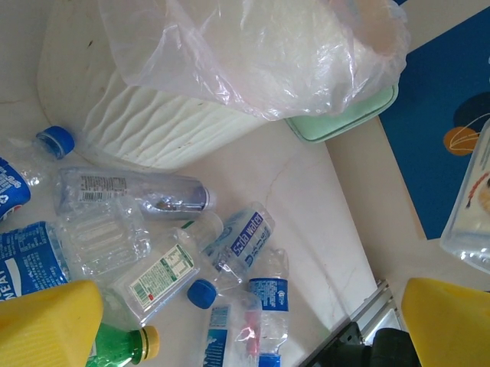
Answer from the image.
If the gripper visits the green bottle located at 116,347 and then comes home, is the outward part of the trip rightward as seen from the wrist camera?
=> No.
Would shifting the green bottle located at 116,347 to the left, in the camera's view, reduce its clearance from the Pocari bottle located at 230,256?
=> No.
